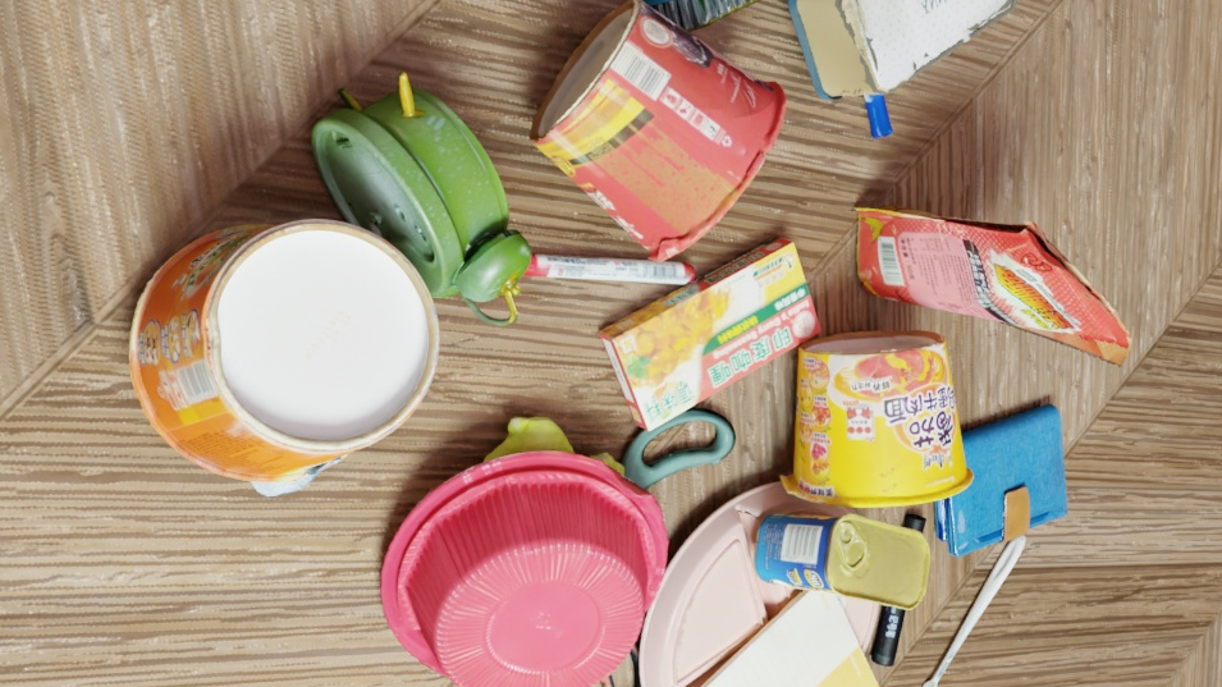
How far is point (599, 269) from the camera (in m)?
0.783
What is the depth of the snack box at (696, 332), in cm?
84.1
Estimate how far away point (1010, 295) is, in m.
0.798
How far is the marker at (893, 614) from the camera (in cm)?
99.5
